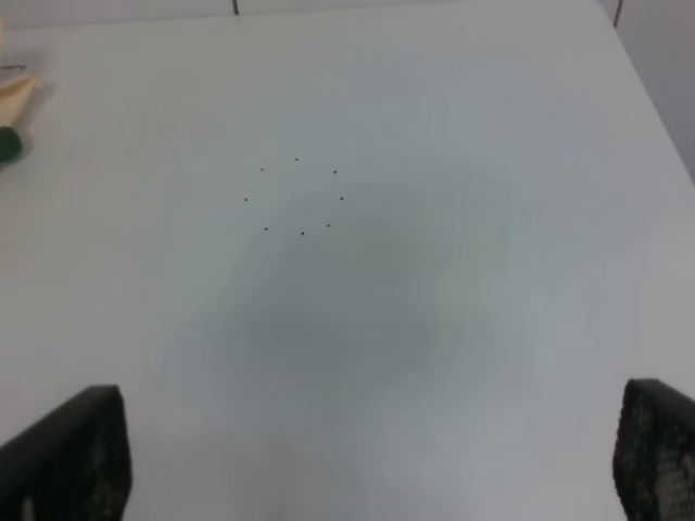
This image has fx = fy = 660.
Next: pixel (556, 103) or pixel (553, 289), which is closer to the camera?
Pixel (553, 289) is closer.
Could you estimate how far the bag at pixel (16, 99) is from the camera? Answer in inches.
Roughly 23.8 inches.
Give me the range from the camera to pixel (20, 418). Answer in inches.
Pixel (20, 418) sits about 15.9 inches away.
